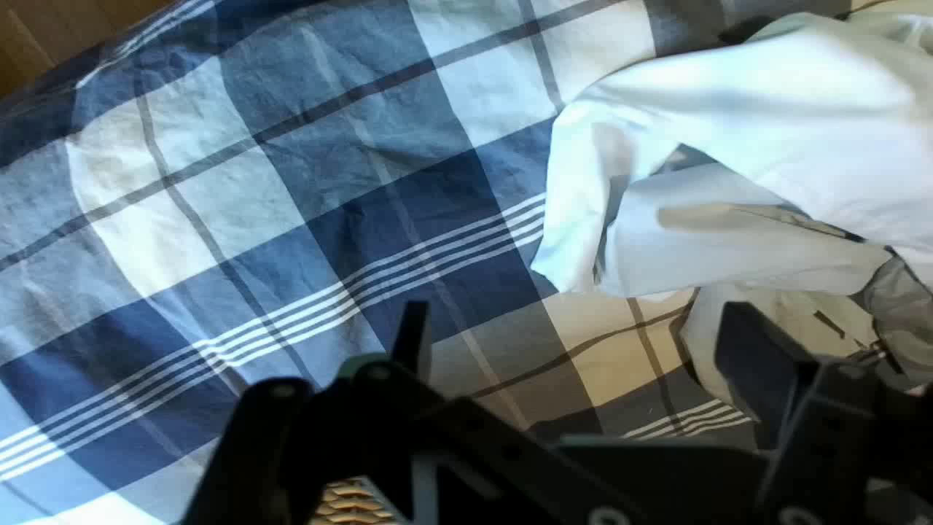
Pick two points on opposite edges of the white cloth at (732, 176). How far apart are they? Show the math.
True span ≈ 17.8 cm
Edges: (730, 47), (734, 280)
Apparent span = √((734 − 730)² + (280 − 47)²) = 233 px
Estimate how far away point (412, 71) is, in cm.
40.8
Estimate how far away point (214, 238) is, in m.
0.452
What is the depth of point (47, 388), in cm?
49.6
